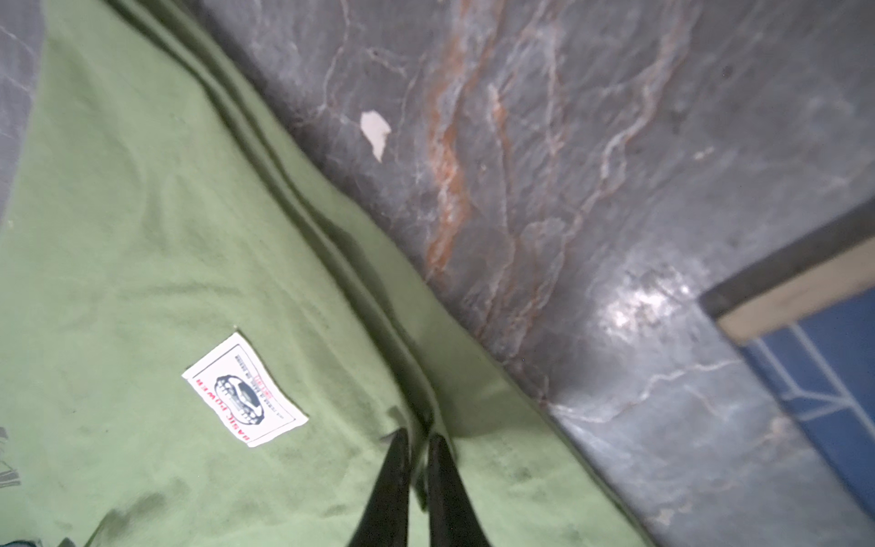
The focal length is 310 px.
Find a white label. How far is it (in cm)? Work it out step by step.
Location: (229, 379)
Opposite edges: (209, 352), (276, 436)
Size in pixels = √((276 - 209)² + (436 - 352)²) = 107 px
Physical size ≈ 3.7 cm
Distance from the camera = focal length · physical size / size in pixels = 310 · 3.7 / 107 = 10.7 cm
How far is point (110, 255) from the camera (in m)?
0.105
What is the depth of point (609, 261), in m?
0.072
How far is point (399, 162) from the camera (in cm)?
7.8
